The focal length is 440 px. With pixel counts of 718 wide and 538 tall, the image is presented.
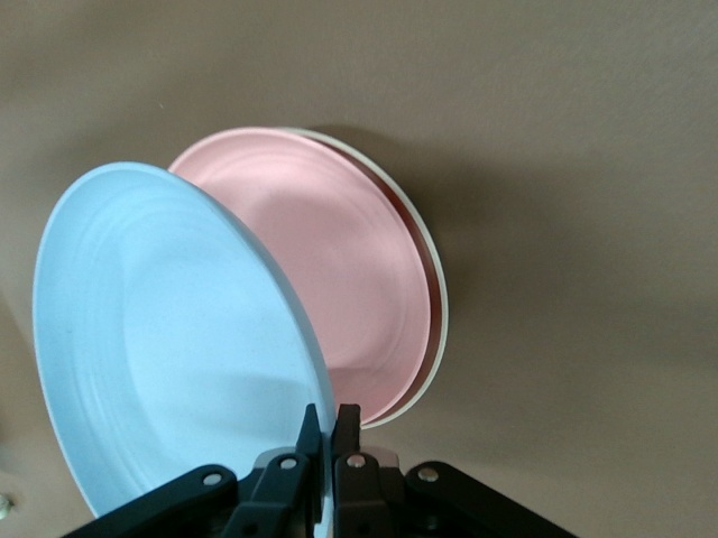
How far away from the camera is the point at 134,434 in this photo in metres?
0.233

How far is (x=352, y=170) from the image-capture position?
0.752 feet

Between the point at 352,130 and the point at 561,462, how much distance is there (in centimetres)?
22.3

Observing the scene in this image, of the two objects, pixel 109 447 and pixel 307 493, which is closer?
pixel 307 493

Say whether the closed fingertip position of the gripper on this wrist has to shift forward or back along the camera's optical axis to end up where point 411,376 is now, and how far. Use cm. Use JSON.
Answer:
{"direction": "forward", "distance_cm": 8.3}

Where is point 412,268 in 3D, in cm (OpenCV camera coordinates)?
(2.7, -0.1, 23.1)

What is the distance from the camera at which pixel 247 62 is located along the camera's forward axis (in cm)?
26.3

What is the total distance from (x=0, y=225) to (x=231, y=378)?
16.88 inches

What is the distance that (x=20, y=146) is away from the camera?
0.400 meters

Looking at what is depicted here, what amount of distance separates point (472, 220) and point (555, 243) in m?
0.043

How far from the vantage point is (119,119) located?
32.7 cm

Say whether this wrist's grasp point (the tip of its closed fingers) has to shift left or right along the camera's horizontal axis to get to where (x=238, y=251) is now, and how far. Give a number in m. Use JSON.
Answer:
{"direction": "left", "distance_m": 0.041}

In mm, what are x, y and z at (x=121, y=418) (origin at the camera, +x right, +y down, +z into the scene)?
(-131, 81, 234)

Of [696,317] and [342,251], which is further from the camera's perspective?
[342,251]

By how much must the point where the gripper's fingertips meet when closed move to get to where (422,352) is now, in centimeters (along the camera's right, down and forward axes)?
(4.4, -1.4, 7.7)

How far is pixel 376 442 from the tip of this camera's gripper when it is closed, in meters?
0.146

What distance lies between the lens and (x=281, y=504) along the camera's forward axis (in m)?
0.093

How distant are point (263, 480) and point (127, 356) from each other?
16.0cm

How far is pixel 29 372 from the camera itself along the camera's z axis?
20.36 inches

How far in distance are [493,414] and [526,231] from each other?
11.1 centimetres

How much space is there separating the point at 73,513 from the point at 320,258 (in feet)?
1.918

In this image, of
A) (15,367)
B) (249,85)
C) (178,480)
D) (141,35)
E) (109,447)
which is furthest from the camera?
(15,367)

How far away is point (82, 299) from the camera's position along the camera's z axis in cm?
22.4

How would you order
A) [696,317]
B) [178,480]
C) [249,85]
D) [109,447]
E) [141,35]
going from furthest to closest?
1. [141,35]
2. [249,85]
3. [109,447]
4. [696,317]
5. [178,480]

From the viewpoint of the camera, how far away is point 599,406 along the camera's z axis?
0.751 ft

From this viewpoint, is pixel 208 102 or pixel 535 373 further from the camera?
pixel 208 102

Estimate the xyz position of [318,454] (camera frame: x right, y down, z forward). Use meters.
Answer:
(-0.013, 0.054, 0.128)
